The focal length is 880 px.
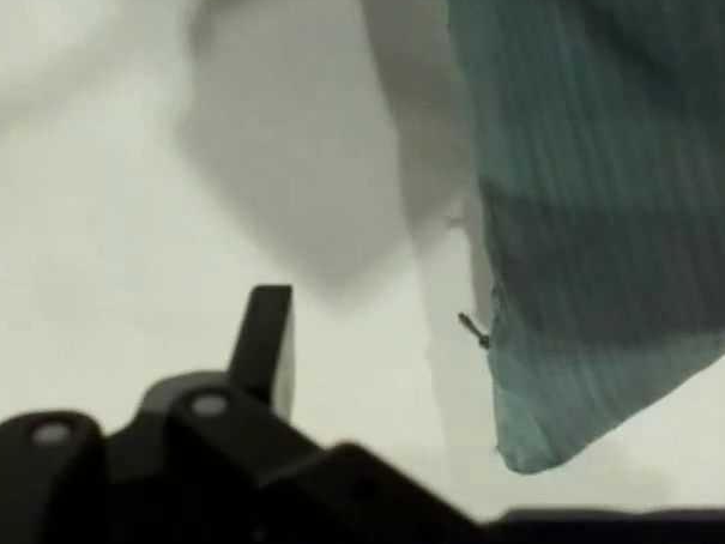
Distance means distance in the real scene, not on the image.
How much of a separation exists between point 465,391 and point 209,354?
0.261 ft

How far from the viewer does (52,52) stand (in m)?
0.251

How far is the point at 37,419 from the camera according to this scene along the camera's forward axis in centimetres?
10.9

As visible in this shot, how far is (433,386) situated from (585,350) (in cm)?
10.2

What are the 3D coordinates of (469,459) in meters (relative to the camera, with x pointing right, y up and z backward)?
(0.033, -0.058, -0.277)

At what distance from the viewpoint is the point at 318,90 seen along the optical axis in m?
0.250

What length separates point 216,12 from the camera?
0.807 feet

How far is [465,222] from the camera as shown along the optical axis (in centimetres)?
25.8

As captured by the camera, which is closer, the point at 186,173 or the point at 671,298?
the point at 671,298

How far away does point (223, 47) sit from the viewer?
0.248 metres

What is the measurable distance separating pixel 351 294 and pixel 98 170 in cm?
8.4

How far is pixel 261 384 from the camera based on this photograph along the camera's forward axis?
0.127 m

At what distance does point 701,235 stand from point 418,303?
11.9 centimetres

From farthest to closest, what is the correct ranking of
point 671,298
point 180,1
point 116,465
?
point 180,1
point 671,298
point 116,465

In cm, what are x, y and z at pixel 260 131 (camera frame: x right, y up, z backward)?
(-3.0, 4.1, -25.4)

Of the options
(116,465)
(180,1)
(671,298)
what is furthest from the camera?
(180,1)

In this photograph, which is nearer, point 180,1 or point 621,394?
point 621,394

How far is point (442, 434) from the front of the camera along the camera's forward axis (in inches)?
10.83

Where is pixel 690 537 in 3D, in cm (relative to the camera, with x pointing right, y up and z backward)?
(3.5, -2.8, -9.5)

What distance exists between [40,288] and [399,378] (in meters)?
0.113

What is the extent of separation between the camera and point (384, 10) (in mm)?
243

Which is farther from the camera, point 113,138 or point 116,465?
point 113,138

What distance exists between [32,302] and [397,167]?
0.393 ft
